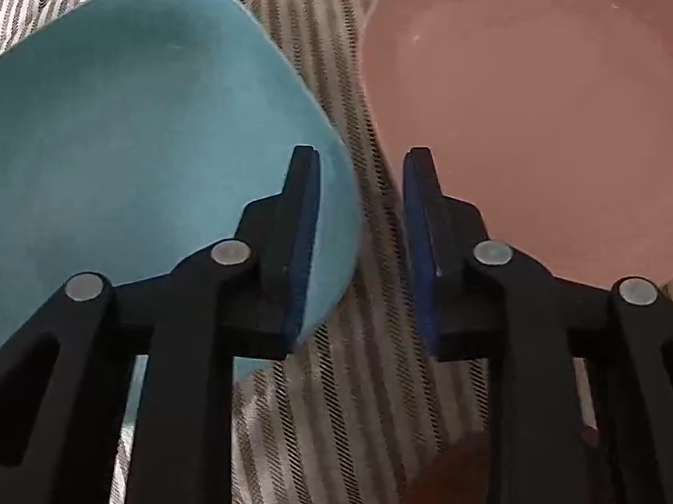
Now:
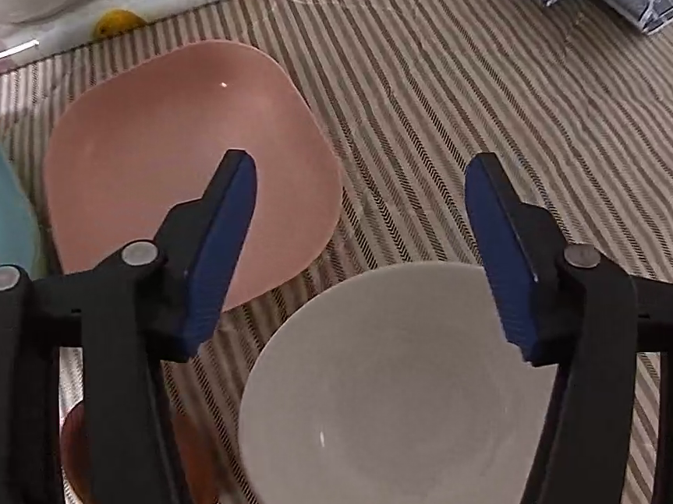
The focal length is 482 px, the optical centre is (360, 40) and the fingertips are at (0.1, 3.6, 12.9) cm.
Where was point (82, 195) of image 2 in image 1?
[409, 94]
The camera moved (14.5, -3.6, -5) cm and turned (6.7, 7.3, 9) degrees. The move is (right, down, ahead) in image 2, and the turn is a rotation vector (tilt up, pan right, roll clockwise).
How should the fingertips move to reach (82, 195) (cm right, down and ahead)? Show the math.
In image 1: (409, 94)
Lens distortion: too large to triangulate
Depth: about 21.8 cm
Right of the camera: about -15.0 cm
Down from the camera: about 8.4 cm
Offset = (right, down, depth) - fingertips = (-15.0, 8.4, 21.8) - (0.1, 3.6, 12.9) = (-15.1, 4.8, 8.9) cm
If I closed now, would that point be between the fingertips? no
